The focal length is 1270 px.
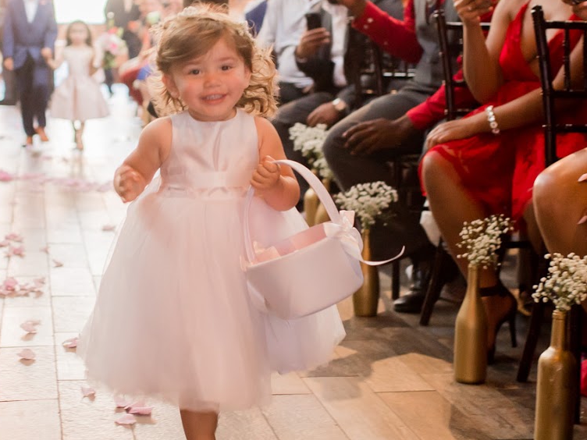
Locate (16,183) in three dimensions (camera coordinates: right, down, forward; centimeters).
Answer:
(-190, -25, 861)

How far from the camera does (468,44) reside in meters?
4.26

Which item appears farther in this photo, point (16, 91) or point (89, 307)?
point (16, 91)

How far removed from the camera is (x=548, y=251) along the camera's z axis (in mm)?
3620

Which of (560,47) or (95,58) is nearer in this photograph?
(560,47)

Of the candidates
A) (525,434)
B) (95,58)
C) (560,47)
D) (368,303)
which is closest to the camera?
(525,434)

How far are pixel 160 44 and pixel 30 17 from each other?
9.04 metres

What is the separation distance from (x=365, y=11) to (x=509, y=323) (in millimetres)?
1525

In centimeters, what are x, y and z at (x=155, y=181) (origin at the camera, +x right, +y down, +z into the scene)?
(-33, -9, 305)

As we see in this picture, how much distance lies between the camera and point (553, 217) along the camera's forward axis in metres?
3.46

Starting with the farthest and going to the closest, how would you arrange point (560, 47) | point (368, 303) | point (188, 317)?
point (368, 303) > point (560, 47) > point (188, 317)

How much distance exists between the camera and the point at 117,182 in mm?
2825

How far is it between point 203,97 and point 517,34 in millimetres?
1643

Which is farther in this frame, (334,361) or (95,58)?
(95,58)

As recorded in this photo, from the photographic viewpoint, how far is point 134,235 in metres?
2.96

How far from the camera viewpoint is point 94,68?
461 inches

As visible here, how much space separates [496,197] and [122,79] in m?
9.22

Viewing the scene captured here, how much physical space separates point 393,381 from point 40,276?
2.08 meters

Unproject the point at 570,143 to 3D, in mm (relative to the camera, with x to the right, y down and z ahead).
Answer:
(880, -245, 4106)

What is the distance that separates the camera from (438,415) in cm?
361

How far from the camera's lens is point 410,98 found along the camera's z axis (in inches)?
204

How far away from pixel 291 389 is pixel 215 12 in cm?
134

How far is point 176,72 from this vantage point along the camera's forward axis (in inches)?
116
